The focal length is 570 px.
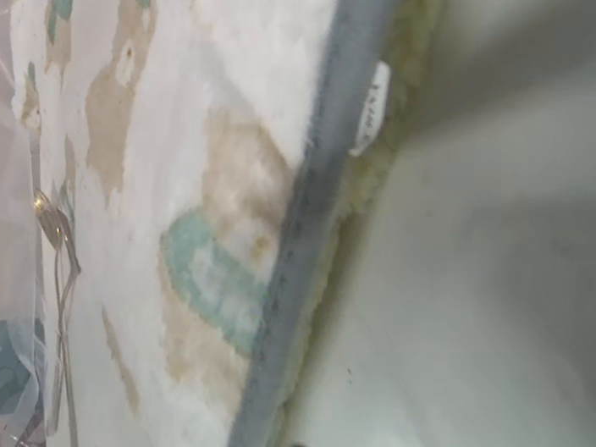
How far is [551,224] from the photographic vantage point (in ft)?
0.409

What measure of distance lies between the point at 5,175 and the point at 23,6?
288mm

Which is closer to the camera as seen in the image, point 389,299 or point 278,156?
point 278,156

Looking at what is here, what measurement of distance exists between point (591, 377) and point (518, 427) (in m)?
0.019

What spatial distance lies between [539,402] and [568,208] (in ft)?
0.118

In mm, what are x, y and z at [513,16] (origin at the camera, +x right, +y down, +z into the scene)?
(42, -40, 126)

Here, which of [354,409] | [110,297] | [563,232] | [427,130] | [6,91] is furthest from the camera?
[6,91]

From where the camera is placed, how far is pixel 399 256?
15.6cm

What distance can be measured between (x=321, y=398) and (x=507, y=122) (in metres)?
0.094

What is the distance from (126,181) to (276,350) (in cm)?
8.6

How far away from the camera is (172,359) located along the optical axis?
0.581 ft

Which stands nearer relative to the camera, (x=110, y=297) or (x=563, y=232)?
(x=563, y=232)

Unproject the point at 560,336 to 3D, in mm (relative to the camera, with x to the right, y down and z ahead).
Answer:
(46, 18, 126)

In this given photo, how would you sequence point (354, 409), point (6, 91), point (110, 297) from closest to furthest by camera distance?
point (354, 409) < point (110, 297) < point (6, 91)

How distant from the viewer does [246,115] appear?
0.134 m

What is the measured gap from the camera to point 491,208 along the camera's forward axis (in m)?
0.134

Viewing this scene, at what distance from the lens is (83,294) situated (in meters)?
0.398

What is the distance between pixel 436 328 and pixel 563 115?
0.053 m

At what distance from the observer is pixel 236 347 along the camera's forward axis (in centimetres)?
15.7

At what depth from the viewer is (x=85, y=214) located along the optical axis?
0.840 feet

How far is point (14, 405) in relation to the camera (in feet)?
1.847

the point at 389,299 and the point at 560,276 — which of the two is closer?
the point at 560,276

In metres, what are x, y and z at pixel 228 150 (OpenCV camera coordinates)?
(-0.018, -0.017, 0.141)
